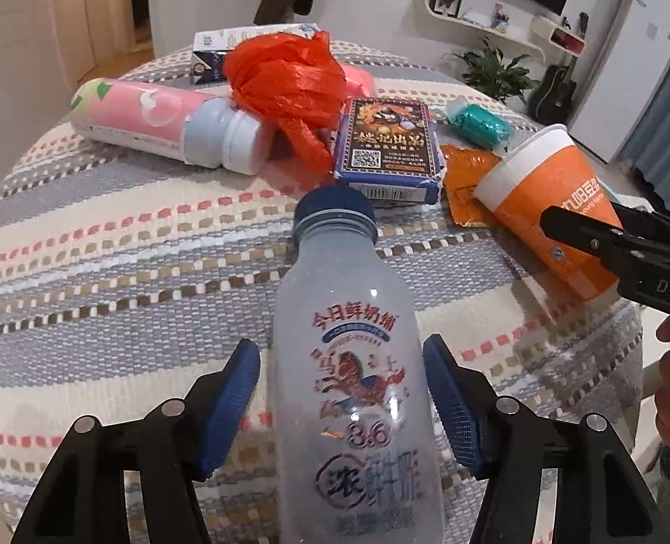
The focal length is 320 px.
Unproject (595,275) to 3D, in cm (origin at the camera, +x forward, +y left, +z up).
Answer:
(14.9, -15.7, -0.4)

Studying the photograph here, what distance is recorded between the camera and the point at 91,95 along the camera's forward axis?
0.160 m

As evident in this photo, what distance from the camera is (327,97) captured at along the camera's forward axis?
0.155 m

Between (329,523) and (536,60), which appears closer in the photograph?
(329,523)

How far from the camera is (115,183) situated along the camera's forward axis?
180mm

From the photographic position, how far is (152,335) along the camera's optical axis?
13.3 cm

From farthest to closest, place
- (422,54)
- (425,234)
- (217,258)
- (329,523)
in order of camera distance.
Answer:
(422,54)
(425,234)
(217,258)
(329,523)

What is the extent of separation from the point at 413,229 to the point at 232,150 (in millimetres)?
114

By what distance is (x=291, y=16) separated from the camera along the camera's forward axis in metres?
1.063

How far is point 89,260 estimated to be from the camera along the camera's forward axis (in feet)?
0.486

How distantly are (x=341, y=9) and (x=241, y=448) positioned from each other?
1803 mm

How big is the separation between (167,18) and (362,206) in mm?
1759

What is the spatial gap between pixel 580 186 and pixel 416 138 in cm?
11.2

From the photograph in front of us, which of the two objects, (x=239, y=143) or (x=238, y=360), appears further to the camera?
(x=239, y=143)

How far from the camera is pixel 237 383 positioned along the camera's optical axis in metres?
0.094

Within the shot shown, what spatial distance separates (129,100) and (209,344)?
16.6cm

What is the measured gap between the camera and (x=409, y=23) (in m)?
1.353

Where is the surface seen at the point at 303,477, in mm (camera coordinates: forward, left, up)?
(80, 9, -60)

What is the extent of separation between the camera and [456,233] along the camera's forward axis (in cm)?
19.2

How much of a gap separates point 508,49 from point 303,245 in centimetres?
226.3

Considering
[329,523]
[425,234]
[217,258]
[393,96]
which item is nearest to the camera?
[329,523]

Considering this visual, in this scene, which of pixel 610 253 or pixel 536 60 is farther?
pixel 536 60

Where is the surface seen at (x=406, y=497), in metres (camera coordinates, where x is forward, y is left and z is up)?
(0.075, -0.020, -0.065)
